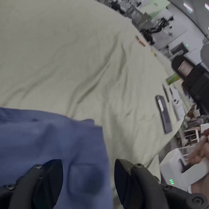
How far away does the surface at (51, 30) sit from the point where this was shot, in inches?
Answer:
approximately 9.2 in
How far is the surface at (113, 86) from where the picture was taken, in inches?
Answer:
approximately 11.4 in
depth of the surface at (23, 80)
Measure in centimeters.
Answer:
approximately 15.4 cm
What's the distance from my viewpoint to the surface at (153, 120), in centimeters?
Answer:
approximately 35.4 cm
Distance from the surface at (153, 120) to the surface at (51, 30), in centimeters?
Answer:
approximately 41.5 cm
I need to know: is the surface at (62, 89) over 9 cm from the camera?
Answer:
yes
